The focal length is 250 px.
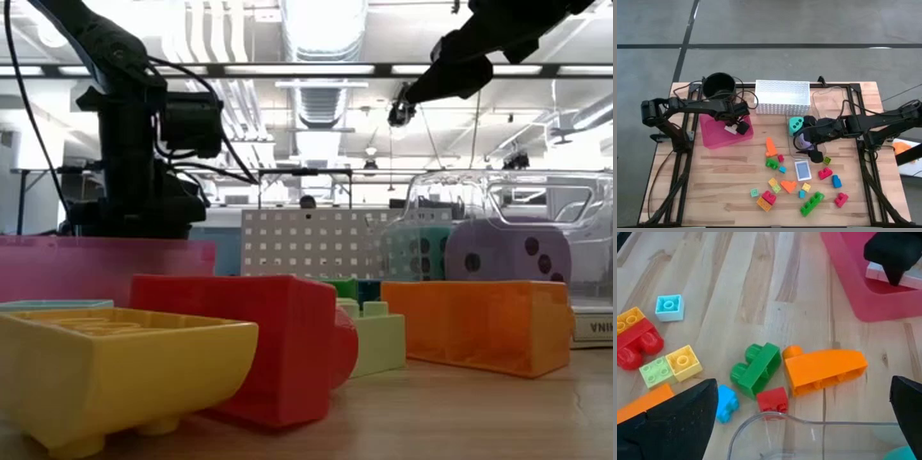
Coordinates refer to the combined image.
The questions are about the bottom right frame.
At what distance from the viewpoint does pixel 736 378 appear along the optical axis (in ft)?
0.962

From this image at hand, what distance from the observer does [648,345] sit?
32.7cm

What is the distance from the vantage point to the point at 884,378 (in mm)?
317

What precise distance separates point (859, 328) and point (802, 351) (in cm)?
10.6

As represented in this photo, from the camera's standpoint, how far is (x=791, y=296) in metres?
0.396

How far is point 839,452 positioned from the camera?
0.888 ft

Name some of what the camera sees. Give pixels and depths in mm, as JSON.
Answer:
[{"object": "orange wedge-shaped plastic block", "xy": [825, 369], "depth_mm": 292}, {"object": "pale wooden tabletop", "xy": [734, 282], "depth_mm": 413}, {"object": "green plastic block", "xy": [755, 365], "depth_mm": 297}, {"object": "small red plastic block", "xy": [773, 401], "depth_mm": 273}, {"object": "pink flat plastic tray", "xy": [911, 301], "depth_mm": 326}]

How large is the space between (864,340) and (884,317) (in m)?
0.047

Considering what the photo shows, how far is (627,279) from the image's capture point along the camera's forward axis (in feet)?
1.377

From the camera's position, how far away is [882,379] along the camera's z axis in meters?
0.316

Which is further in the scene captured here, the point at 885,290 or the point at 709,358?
the point at 885,290

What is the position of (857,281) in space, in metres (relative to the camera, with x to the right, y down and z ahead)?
(0.120, -0.088, 0.336)

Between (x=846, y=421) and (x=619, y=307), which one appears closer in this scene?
(x=846, y=421)

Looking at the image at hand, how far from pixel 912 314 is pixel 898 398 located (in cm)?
31.3

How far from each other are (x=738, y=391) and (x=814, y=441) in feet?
0.351

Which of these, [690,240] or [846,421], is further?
[690,240]

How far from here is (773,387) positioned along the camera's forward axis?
12.36 inches

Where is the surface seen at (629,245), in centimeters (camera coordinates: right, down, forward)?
(-24.8, -18.0, 46.7)
